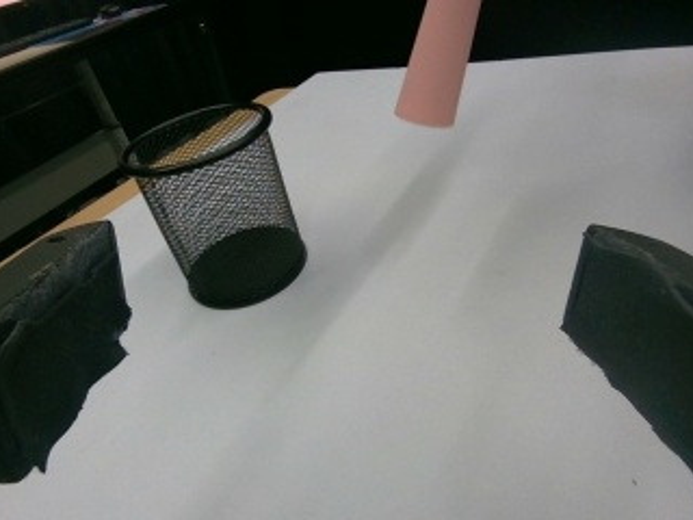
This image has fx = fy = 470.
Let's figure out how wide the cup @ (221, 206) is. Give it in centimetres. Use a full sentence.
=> Edge to edge, the cup @ (221, 206) spans 7.7 cm.
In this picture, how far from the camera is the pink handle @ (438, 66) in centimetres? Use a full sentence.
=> Measured from the camera, the pink handle @ (438, 66) is 22.2 cm away.
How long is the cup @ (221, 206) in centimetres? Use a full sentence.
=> Measured along its longest side, the cup @ (221, 206) is about 12.8 cm.
